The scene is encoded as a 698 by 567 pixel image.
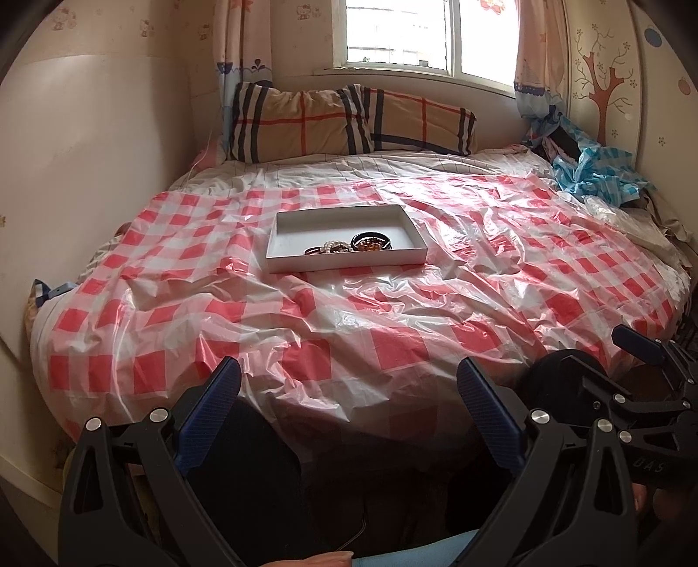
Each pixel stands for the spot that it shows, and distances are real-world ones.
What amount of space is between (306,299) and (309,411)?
16.3 centimetres

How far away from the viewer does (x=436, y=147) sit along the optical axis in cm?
111.3

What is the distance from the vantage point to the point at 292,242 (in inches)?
21.56

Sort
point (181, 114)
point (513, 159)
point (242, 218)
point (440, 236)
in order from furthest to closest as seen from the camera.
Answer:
1. point (513, 159)
2. point (181, 114)
3. point (242, 218)
4. point (440, 236)

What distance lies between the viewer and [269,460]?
0.218 m

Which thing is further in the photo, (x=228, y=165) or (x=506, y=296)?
(x=228, y=165)

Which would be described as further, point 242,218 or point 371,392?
point 242,218

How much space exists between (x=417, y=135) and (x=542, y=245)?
0.846 meters

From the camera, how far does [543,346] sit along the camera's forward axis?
0.288 m

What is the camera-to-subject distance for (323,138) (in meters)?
1.034

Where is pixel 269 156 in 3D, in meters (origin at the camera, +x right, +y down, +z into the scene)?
(-0.335, -0.554, 1.042)

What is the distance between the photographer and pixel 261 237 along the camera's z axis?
0.549 metres

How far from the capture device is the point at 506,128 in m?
1.181

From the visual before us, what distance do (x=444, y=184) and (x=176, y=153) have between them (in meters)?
1.180

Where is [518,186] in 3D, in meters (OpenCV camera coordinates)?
(0.641, -0.366, 0.812)

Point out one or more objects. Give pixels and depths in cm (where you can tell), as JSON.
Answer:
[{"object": "amber bead bracelet", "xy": [369, 247]}, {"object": "shallow white tray", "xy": [345, 261], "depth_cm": 46.6}, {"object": "crumpled blue checked cloth", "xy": [593, 175]}, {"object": "wall", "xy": [87, 153]}]

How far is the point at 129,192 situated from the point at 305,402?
95.1cm

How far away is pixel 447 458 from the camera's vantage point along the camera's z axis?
0.336 metres
